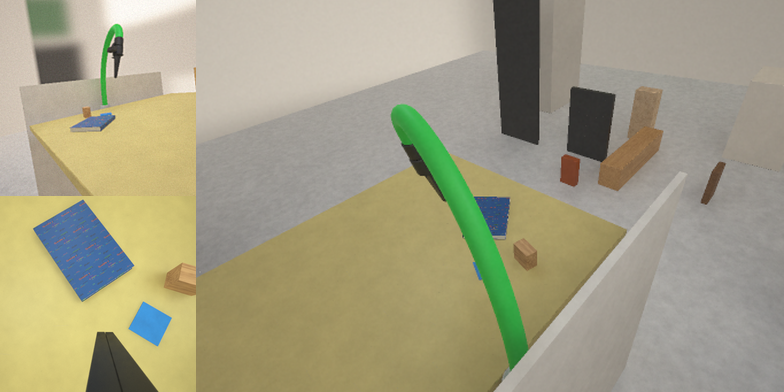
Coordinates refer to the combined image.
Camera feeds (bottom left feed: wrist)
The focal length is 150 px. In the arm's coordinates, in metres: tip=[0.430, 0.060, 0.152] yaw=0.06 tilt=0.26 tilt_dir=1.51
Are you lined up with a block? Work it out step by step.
Block: pixel (189, 279)
Spot straight below the gripper: (95, 329)
Error right in the picture ≈ 0.187 m
Error up in the picture ≈ 0.099 m
Picture right, in the arm's axes = (cos(yaw), sin(yaw)) = (cos(0.06), sin(0.06)) = (0.998, 0.060)
Picture up, in the arm's axes = (-sin(yaw), cos(yaw)) = (-0.060, 0.998)
Move = error right × picture right + error up × picture up = 0.187 × (0.998, 0.060) + 0.099 × (-0.060, 0.998) = (0.181, 0.110) m
Goal = tip + move = (0.430, 0.060) + (0.181, 0.110) = (0.611, 0.170) m
Length of the move = √(0.181² + 0.110²) = 0.212 m
Lined up (within 0.02 m)? 0.212 ≥ 0.02, so no
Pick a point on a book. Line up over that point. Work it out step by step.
Book: pixel (83, 249)
Spot straight below the gripper: (95, 329)
Error right in the picture ≈ -0.028 m
Error up in the picture ≈ 0.185 m
Picture right, in the arm's axes = (cos(yaw), sin(yaw)) = (cos(0.06), sin(0.06)) = (0.998, 0.060)
Picture up, in the arm's axes = (-sin(yaw), cos(yaw)) = (-0.060, 0.998)
Move = error right × picture right + error up × picture up = -0.028 × (0.998, 0.060) + 0.185 × (-0.060, 0.998) = (-0.039, 0.183) m
Goal = tip + move = (0.430, 0.060) + (-0.039, 0.183) = (0.391, 0.243) m
Length of the move = √((-0.039)² + 0.183²) = 0.187 m
Lined up before the move (within 0.02 m)? 0.187 ≥ 0.02, so no
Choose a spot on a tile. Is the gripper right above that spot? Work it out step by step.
Tile: pixel (150, 323)
Spot straight below the gripper: (95, 329)
Error right in the picture ≈ 0.126 m
Error up in the picture ≈ 0.013 m
Picture right, in the arm's axes = (cos(yaw), sin(yaw)) = (cos(0.06), sin(0.06)) = (0.998, 0.060)
Picture up, in the arm's axes = (-sin(yaw), cos(yaw)) = (-0.060, 0.998)
Move = error right × picture right + error up × picture up = 0.126 × (0.998, 0.060) + 0.013 × (-0.060, 0.998) = (0.125, 0.021) m
Goal = tip + move = (0.430, 0.060) + (0.125, 0.021) = (0.555, 0.081) m
Length of the move = √(0.125² + 0.021²) = 0.127 m
Lined up (within 0.02 m)? 0.127 ≥ 0.02, so no
